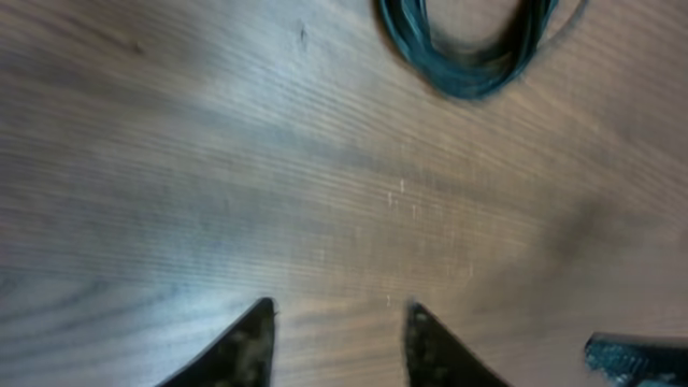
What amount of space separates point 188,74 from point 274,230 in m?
0.085

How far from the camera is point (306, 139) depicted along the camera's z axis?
0.580ft

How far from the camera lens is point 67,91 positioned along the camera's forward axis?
134mm

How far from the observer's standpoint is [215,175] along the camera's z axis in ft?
0.542

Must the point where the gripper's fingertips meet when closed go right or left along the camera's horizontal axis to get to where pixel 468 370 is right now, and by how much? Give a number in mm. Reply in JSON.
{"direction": "right", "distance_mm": 22}

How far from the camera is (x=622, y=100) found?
0.859 feet

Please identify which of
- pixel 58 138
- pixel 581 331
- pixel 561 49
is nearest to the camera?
pixel 58 138

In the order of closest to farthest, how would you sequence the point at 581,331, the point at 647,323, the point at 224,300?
1. the point at 224,300
2. the point at 581,331
3. the point at 647,323

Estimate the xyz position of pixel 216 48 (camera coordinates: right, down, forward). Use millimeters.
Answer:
(-55, -62, 148)

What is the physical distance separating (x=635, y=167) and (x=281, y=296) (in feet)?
1.024

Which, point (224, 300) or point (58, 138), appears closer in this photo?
point (58, 138)

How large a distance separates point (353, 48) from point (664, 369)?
0.854ft

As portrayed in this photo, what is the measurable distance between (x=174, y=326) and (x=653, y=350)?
10.95 inches

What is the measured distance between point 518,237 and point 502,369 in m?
0.138

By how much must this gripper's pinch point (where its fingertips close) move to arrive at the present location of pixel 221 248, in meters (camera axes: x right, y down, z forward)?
(-0.062, -0.006, 0.083)

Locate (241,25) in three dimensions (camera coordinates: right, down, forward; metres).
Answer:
(-0.045, -0.073, 0.149)

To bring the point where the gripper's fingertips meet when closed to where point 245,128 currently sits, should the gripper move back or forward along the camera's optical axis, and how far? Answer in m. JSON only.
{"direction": "forward", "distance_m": 0.068}

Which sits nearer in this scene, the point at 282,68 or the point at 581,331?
the point at 282,68

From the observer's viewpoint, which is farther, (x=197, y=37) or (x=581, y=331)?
(x=581, y=331)

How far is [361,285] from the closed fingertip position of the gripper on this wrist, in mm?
129

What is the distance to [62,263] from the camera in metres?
0.152

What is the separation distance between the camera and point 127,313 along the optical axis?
0.558 ft

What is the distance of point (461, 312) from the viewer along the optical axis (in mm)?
268

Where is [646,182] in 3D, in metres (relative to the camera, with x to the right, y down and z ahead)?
(0.271, -0.011, 0.310)

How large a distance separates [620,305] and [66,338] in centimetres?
47.3

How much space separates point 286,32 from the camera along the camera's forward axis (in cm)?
15.7

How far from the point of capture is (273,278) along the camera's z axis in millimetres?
195
